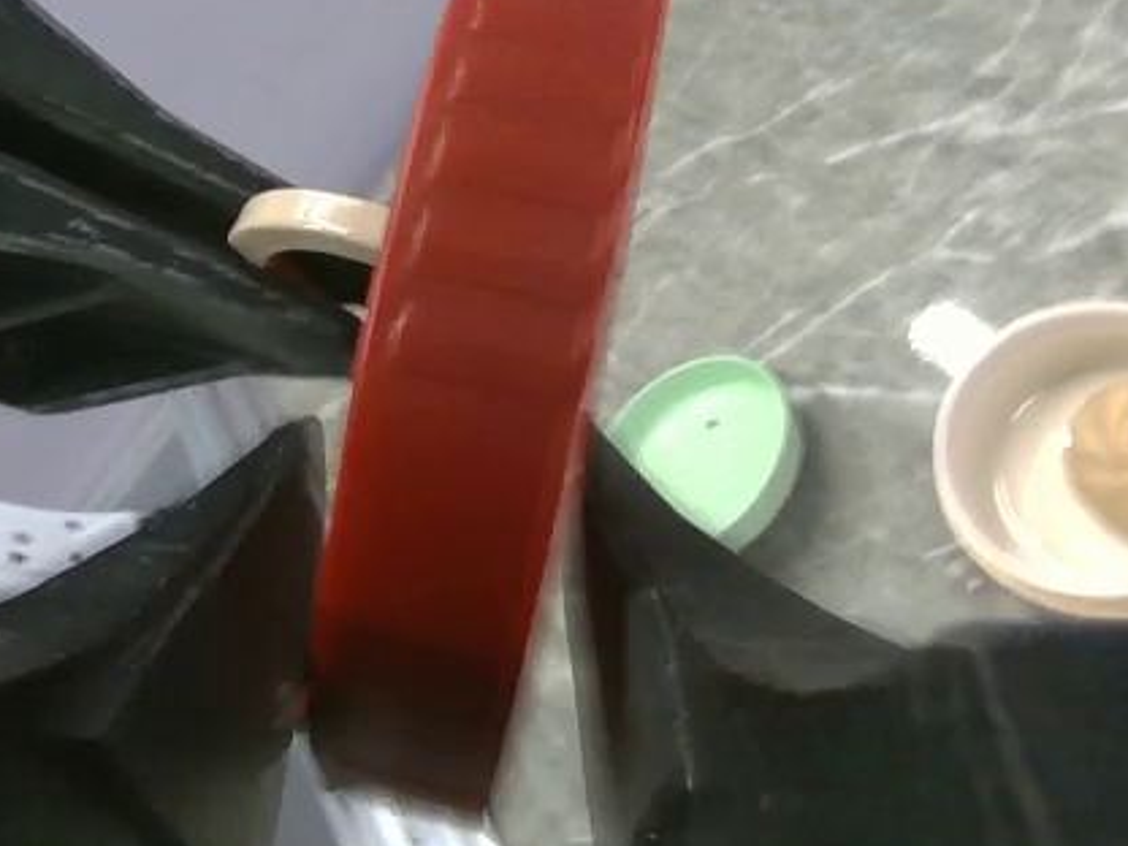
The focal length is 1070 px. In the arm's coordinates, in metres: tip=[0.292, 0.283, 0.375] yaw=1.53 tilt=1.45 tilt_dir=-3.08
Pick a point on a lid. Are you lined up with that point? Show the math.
Lid: pixel (711, 427)
Where the gripper would land if lowered straight down: (1107, 749)
Offset right in the image ≈ -0.139 m
Offset up in the image ≈ 0.166 m
Image right, in the arm's axes = (cos(yaw), sin(yaw)) = (cos(1.53), sin(1.53)) = (0.041, 0.999)
Image up, in the arm's axes = (-sin(yaw), cos(yaw)) = (-0.999, 0.041)
Move = offset right · image right + offset up · image up = -0.139 · (0.041, 0.999) + 0.166 · (-0.999, 0.041) = (-0.172, -0.132) m
New position = tip + move = (0.292, 0.283) + (-0.172, -0.132) = (0.120, 0.151) m
Distance to move = √((-0.172)² + (-0.132)²) = 0.217 m
Lined up (within 0.02 m)? 0.217 ≥ 0.02, so no
